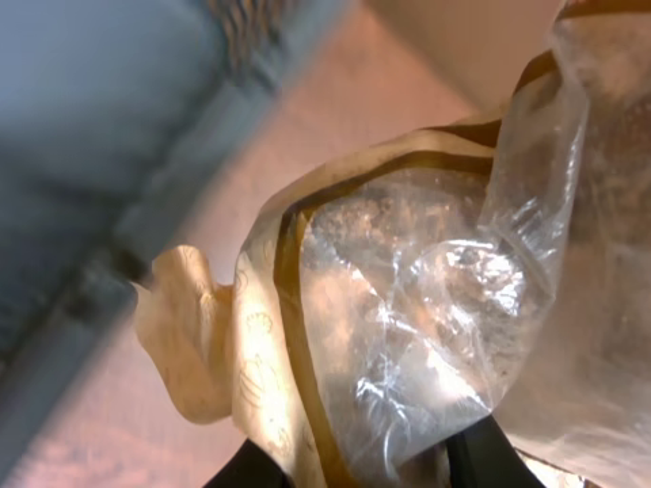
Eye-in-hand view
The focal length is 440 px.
By my estimate, the spot at (411, 37) is 0.532 m from the camera.
The distance from the spot at (48, 382) to the spot at (126, 178) is 0.184 m.
The range from the camera to the spot at (299, 35) is 0.482 m.
The camera sees the spot at (49, 186) at a depth of 0.373 m.
Measured point to point, the spot at (411, 37) and the spot at (299, 35) are 0.146 m apart.
The range from the camera to the spot at (533, 44) is 0.452 m.
The spot at (311, 160) lies at roughly 0.483 m from the camera.
